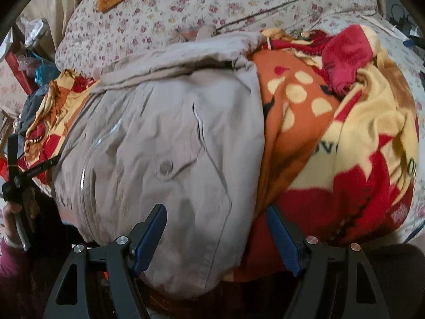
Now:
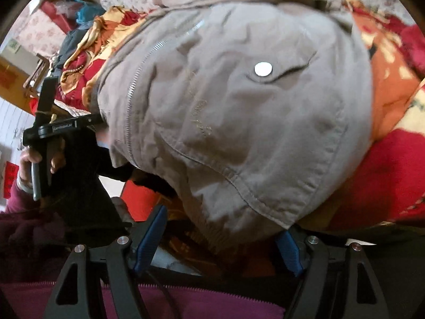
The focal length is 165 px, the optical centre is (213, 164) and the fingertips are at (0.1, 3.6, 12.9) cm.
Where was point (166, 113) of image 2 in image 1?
[107, 212]
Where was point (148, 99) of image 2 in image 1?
[94, 197]
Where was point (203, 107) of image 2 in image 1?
[128, 209]
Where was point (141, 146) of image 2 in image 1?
[98, 232]
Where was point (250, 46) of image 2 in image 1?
[159, 141]
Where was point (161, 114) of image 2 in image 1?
[104, 213]
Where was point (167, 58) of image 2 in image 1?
[100, 164]
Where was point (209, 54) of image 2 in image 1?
[129, 157]
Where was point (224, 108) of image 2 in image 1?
[140, 208]
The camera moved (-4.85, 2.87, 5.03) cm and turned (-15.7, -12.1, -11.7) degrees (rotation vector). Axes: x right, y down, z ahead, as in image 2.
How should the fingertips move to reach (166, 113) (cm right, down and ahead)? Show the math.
In image 1: (107, 212)
Lens distortion: too large to triangulate
Depth by eye ≈ 12.9 cm
Right of the camera ≈ -3.9 cm
Down from the camera ≈ -4.2 cm
From the fingertips = (right, down, depth) − fingertips = (-3.9, -4.2, 12.9) − (0.1, 3.6, 12.9) = (-4.0, -7.8, 0.0) cm
Between the fingers? no
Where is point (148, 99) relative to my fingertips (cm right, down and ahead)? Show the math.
In image 1: (94, 197)
Lens distortion: too large to triangulate
Depth by eye ≈ 14.0 cm
Right of the camera ≈ -6.3 cm
Down from the camera ≈ -6.2 cm
From the fingertips = (right, down, depth) − fingertips = (-6.3, -6.2, 14.0) − (0.1, 3.6, 12.9) = (-6.4, -9.8, 1.1) cm
Between the fingers? no
